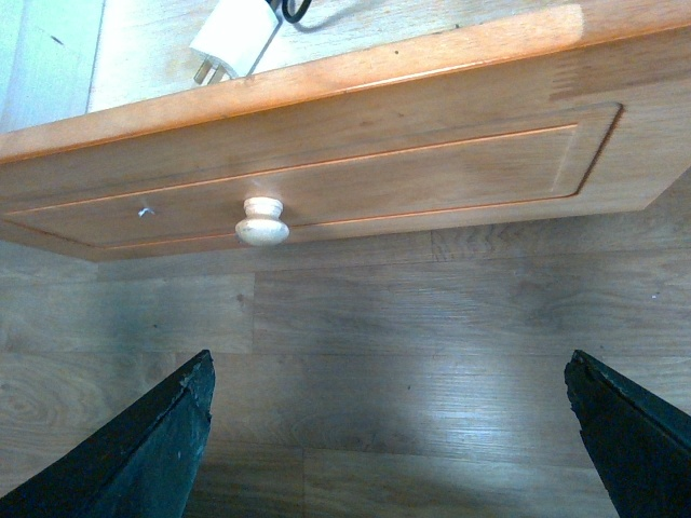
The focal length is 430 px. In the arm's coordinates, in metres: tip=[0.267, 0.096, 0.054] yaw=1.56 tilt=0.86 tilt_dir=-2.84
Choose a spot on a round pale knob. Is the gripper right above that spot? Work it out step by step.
Round pale knob: at (261, 220)
Where the gripper would land: (474, 383)
Gap right in the picture ≈ -0.071 m
Gap up in the picture ≈ 0.066 m
Picture right, in the arm's axes = (cos(yaw), sin(yaw)) = (cos(1.56), sin(1.56)) = (0.011, 1.000)
Picture up, in the arm's axes = (-sin(yaw), cos(yaw)) = (-1.000, 0.011)
Move = gap right · picture right + gap up · picture up = -0.071 · (0.011, 1.000) + 0.066 · (-1.000, 0.011) = (-0.067, -0.070) m
Goal = tip + move = (0.267, 0.096) + (-0.067, -0.070) = (0.200, 0.026) m
Distance to move = √((-0.067)² + (-0.070)²) = 0.097 m
Lined up (within 0.02 m)? 0.097 ≥ 0.02, so no
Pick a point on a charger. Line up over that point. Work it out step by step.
Charger: at (234, 40)
Where the gripper would land: (474, 383)
Gap right in the picture ≈ -0.118 m
Gap up in the picture ≈ 0.207 m
Picture right, in the arm's axes = (cos(yaw), sin(yaw)) = (cos(1.56), sin(1.56)) = (0.011, 1.000)
Picture up, in the arm's axes = (-sin(yaw), cos(yaw)) = (-1.000, 0.011)
Move = gap right · picture right + gap up · picture up = -0.118 · (0.011, 1.000) + 0.207 · (-1.000, 0.011) = (-0.208, -0.116) m
Goal = tip + move = (0.267, 0.096) + (-0.208, -0.116) = (0.059, -0.020) m
Distance to move = √((-0.208)² + (-0.116)²) = 0.238 m
Lined up before moving (within 0.02 m)? 0.238 ≥ 0.02, so no
